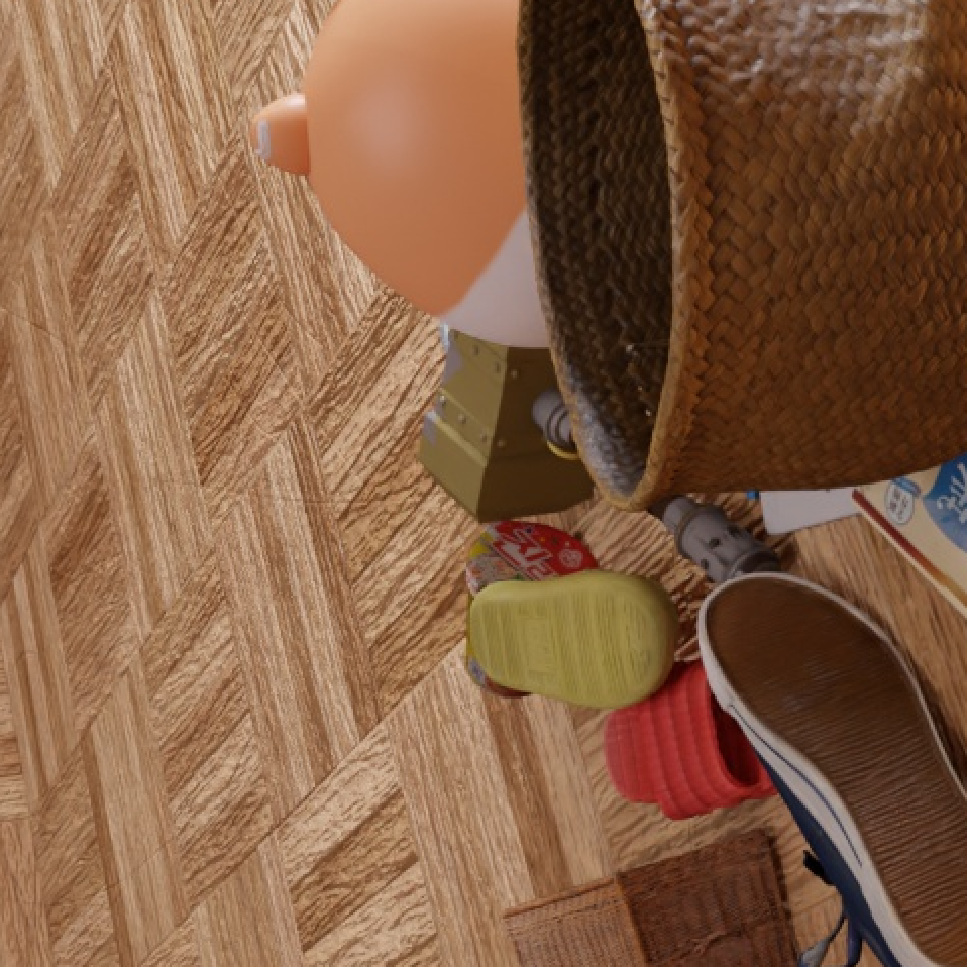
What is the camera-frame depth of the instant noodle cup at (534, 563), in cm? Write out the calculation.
Opposite edges: (560, 527), (474, 683)
True size across the line of sight: about 13.2 cm
Size in the image = sqrt((560 - 474)^2 + (683 - 527)^2) = 178 px
Focal length: about 1850 px
Depth = focal length * true size / size in the image = 1850 * 13.2 / 178 = 137.2 cm
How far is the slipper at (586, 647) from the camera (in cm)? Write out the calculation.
Opposite edges: (468, 612), (676, 653)
True size across the line of sight: about 14.3 cm
Size in the image = sqrt((676 - 468)^2 + (653 - 612)^2) = 212 px
Depth = focal length * true size / size in the image = 1850 * 14.3 / 212 = 124.8 cm
